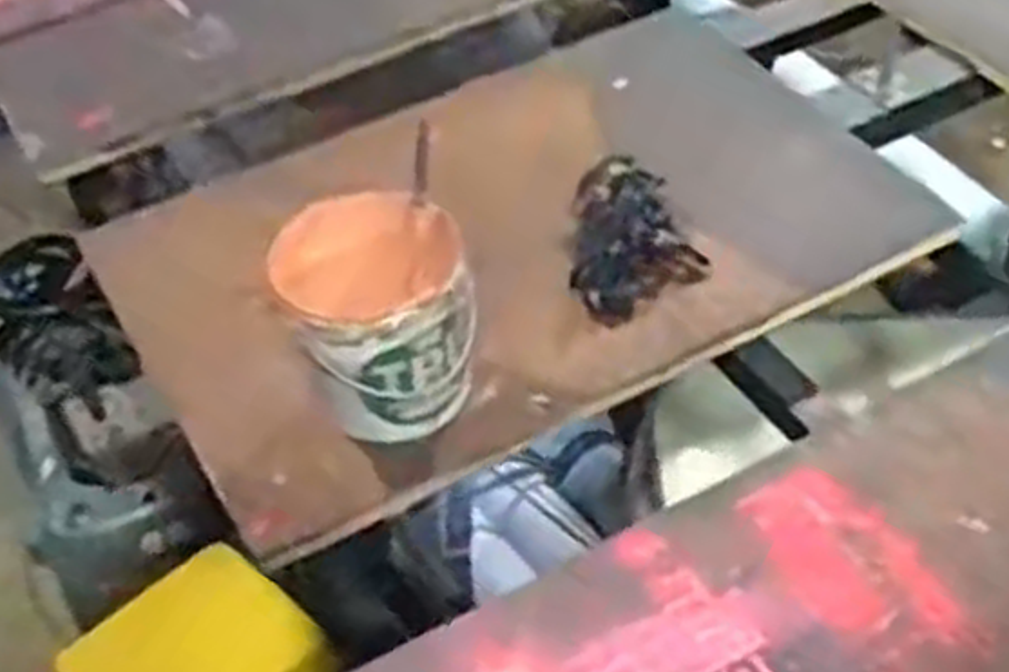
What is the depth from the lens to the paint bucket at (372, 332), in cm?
89.4
